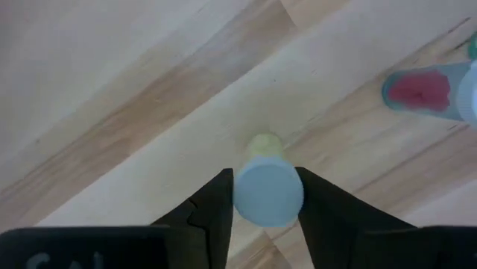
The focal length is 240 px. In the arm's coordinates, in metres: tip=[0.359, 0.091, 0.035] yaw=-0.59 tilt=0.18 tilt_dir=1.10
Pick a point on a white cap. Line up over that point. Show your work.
White cap: at (466, 100)
Going straight down, the gripper lands at: (263, 179)
Offset right in the image ≈ 0.068 m
Offset up in the image ≈ 0.036 m
Image right, in the arm's axes = (cos(yaw), sin(yaw)) = (cos(-0.59), sin(-0.59)) = (0.831, -0.556)
Image up, in the arm's axes = (-sin(yaw), cos(yaw)) = (0.556, 0.831)
Move = offset right * image right + offset up * image up = 0.068 * (0.831, -0.556) + 0.036 * (0.556, 0.831) = (0.077, -0.008) m
New position = tip + move = (0.359, 0.091) + (0.077, -0.008) = (0.436, 0.083) m
Distance to move = sqrt(0.077^2 + (-0.008)^2) = 0.077 m
Lined up before moving (within 0.02 m)? 0.077 >= 0.02, so no
